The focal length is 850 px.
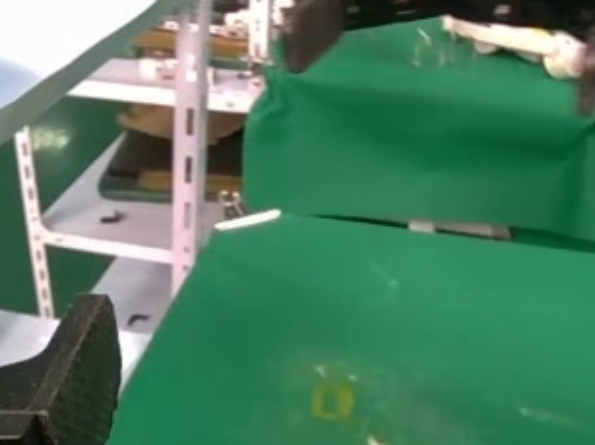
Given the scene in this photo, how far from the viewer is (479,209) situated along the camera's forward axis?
142.5 cm

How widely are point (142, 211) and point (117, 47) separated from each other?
1.272 meters

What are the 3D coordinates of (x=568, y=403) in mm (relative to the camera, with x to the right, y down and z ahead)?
(220, 147, 670)

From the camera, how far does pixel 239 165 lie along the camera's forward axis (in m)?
1.850

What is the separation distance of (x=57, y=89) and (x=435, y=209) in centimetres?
102.0

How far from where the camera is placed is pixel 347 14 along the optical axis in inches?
13.12

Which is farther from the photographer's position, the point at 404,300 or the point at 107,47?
the point at 404,300

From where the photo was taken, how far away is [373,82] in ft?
4.453

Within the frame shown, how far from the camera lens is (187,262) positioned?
85.4 cm

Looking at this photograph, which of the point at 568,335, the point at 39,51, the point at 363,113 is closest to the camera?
the point at 39,51

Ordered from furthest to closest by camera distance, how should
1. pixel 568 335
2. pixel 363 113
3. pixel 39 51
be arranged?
1. pixel 363 113
2. pixel 568 335
3. pixel 39 51

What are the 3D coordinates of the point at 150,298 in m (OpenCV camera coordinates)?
(-0.350, 0.185, 2.028)

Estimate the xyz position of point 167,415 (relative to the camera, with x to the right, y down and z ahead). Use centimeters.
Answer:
(-9.7, 14.6, 63.3)

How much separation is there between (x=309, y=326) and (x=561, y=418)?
22.7 cm

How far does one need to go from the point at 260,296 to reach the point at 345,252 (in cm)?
12.0

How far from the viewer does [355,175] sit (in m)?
1.431

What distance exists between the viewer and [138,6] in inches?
23.62

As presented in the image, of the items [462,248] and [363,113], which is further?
[363,113]

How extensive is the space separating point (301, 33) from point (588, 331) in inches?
21.55

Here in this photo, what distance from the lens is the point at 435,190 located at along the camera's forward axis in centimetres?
142.5

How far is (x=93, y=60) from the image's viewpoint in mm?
533

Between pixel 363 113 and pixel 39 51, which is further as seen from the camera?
pixel 363 113

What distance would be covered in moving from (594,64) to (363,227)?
25.34 inches
